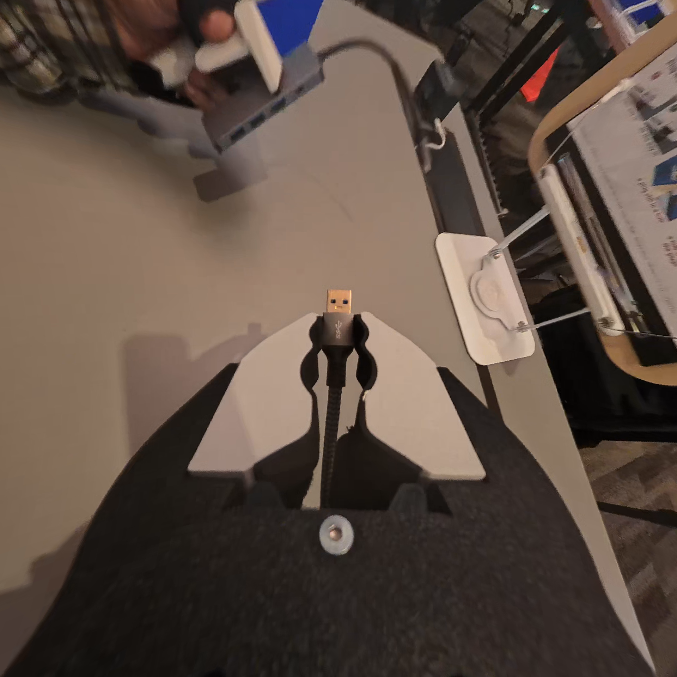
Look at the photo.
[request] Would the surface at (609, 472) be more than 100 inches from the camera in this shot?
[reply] No
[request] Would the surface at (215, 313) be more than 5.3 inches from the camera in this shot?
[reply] Yes
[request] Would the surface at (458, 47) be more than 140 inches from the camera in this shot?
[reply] No
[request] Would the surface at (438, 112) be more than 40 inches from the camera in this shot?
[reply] No
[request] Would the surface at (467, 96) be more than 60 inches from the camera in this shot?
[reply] Yes
